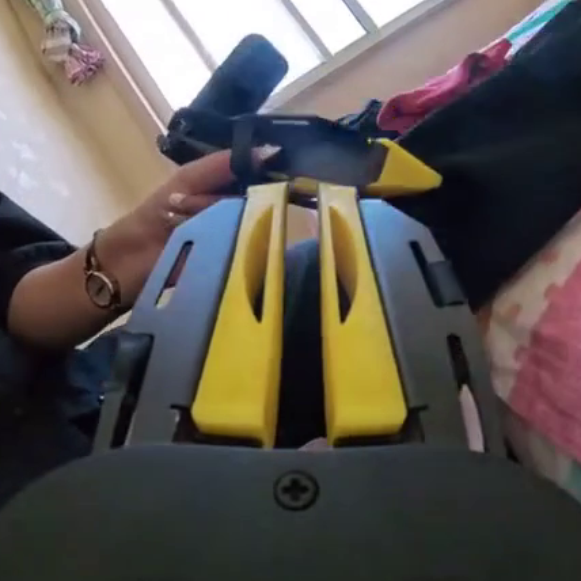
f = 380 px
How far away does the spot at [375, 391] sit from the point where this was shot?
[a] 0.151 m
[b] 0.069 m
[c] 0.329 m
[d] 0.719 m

[b] 0.069 m

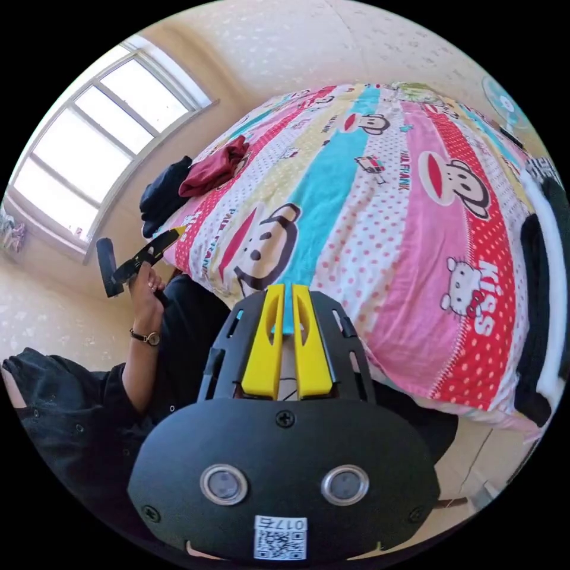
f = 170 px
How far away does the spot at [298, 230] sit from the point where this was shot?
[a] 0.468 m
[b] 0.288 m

[b] 0.288 m

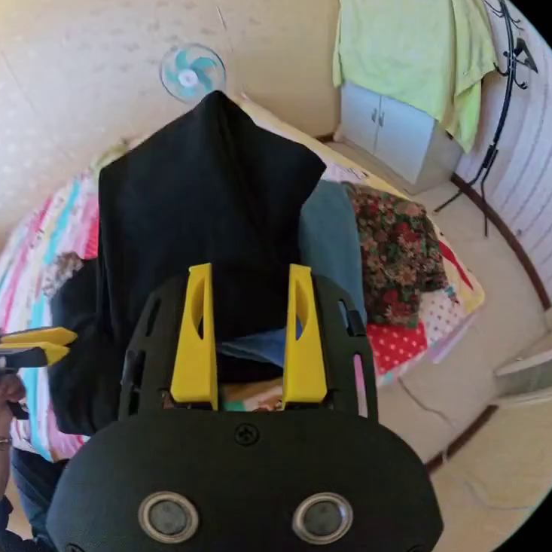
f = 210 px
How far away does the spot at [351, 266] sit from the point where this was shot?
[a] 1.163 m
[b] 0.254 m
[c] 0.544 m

[b] 0.254 m

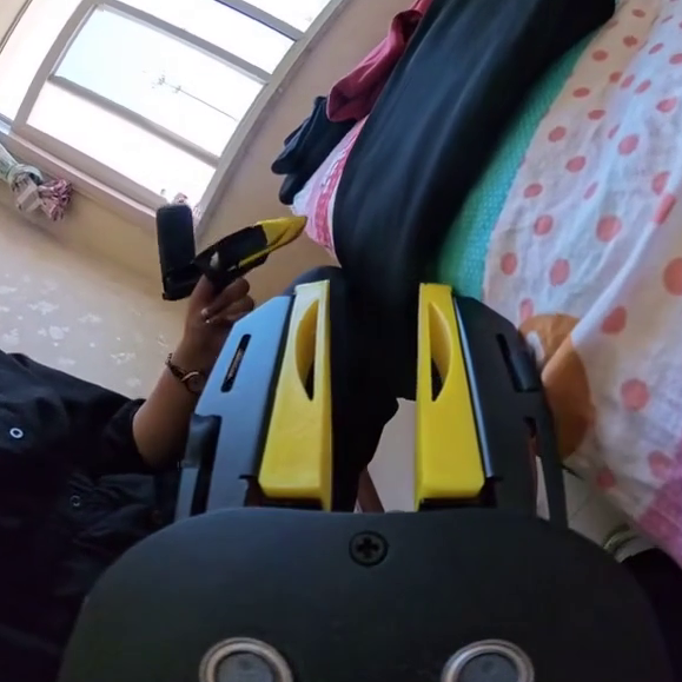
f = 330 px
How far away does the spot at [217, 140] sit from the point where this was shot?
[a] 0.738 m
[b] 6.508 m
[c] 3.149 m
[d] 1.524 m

[d] 1.524 m

